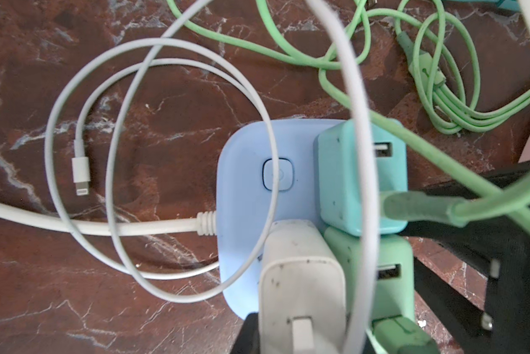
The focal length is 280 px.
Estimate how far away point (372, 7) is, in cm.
18.5
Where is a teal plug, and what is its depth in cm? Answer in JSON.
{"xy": [338, 180], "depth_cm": 10.6}
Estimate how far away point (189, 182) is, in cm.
16.5
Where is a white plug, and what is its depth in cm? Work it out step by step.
Location: (302, 280)
Edge pixels: (258, 320), (345, 320)
Apparent size = 345 - 258 = 87 px
Physical size: about 2.3 cm
Distance from the camera = focal length * physical size / apparent size = 280 * 2.3 / 87 = 7.4 cm
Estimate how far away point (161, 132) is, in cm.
16.2
